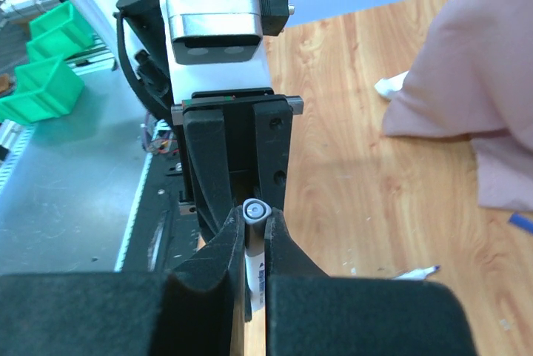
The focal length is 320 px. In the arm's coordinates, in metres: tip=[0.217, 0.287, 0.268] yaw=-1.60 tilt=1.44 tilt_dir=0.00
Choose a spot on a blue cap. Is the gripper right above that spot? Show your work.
Blue cap: at (525, 224)
Spot straight below the gripper: (320, 312)
Gap right in the image ≈ 0.232 m
Gap up in the image ≈ 0.077 m
Image right, in the arm's axes = (cos(yaw), sin(yaw)) = (cos(-1.60), sin(-1.60)) = (-0.029, -1.000)
Image up, in the arm's axes = (-sin(yaw), cos(yaw)) = (1.000, -0.029)
Move = gap right × image right + gap up × image up = 0.232 × (-0.029, -1.000) + 0.077 × (1.000, -0.029) = (0.070, -0.234) m
New position = tip + move = (0.217, 0.287) + (0.070, -0.234) = (0.287, 0.053) m
Distance to move = √(0.070² + (-0.234)²) = 0.244 m
Lined up (within 0.02 m)? 0.244 ≥ 0.02, so no
